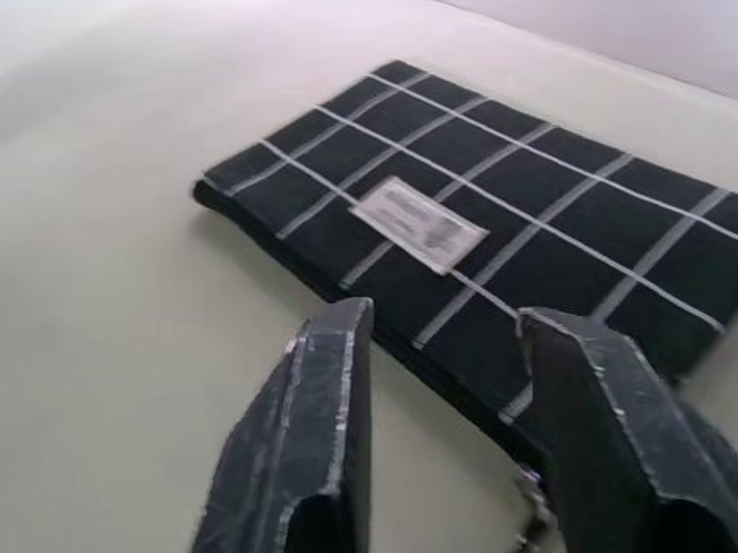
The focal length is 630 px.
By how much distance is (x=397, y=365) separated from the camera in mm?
211

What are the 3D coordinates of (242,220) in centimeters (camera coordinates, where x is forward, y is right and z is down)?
(26.3, -5.2, -2.4)

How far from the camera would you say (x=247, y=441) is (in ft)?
0.21

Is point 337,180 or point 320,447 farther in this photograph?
point 337,180

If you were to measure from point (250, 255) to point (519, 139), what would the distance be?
0.12 meters

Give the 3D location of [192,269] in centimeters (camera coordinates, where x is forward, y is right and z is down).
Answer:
(26.1, -7.3, -0.3)

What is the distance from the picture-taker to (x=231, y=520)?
0.192ft

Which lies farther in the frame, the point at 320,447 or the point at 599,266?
the point at 599,266

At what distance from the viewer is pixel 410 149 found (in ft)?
0.87

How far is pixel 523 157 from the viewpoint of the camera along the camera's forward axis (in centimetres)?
25.0

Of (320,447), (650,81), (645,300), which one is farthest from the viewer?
(650,81)

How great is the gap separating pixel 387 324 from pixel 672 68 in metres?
0.19

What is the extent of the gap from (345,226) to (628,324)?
0.11 meters

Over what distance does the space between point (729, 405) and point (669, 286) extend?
0.04 metres

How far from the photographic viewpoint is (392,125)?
0.28m

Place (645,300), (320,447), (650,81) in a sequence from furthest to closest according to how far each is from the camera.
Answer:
(650,81) > (645,300) > (320,447)

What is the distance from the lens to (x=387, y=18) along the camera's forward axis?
0.36m

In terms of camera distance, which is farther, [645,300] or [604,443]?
[645,300]

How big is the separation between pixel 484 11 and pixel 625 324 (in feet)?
0.75

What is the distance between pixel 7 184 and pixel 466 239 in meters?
0.26

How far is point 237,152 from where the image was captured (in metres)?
0.30

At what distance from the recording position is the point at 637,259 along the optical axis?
0.666 feet

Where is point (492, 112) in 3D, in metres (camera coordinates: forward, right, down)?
(0.276, 0.056, -0.074)
